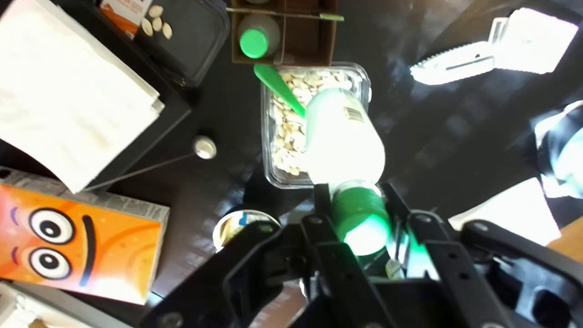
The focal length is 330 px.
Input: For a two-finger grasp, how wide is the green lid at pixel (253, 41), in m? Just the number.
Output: 0.027
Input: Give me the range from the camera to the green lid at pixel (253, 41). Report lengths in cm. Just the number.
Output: 31.8
